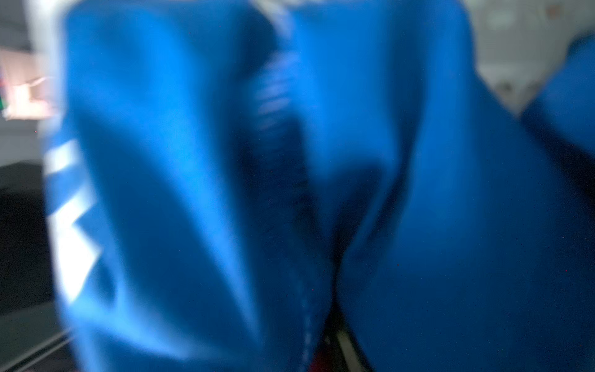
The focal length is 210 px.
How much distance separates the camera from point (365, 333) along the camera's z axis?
0.063 meters

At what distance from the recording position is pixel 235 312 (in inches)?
2.44

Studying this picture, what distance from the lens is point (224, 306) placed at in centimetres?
6.3

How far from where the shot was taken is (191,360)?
2.35 inches

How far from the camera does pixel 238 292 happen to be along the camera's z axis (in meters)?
0.062

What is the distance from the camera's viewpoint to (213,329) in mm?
62

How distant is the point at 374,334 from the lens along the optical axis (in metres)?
0.063

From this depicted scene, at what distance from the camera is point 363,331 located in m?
0.064

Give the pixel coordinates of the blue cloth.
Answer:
(419, 192)
